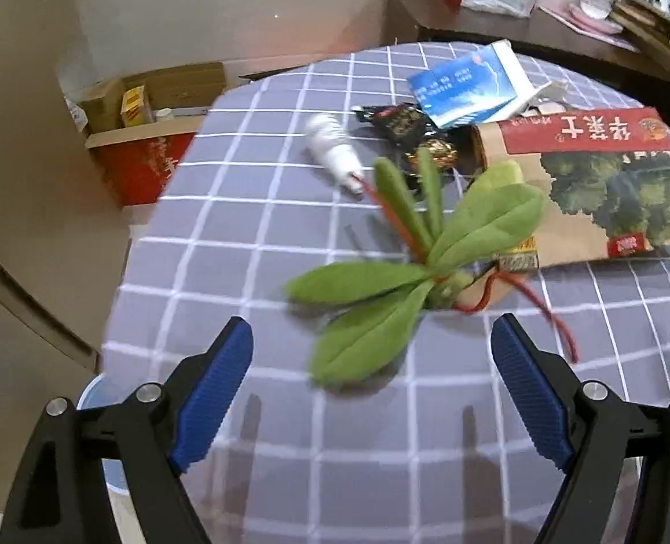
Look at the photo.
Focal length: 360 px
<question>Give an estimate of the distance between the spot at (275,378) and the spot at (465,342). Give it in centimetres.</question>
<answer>8.7</answer>
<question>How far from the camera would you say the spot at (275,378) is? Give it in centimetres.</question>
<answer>14.8</answer>
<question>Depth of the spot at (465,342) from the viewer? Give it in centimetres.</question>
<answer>15.6</answer>
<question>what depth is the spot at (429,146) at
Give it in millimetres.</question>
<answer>210</answer>
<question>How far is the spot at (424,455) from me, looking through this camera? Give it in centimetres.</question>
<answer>12.8</answer>
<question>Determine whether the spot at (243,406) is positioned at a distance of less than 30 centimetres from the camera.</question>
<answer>Yes</answer>
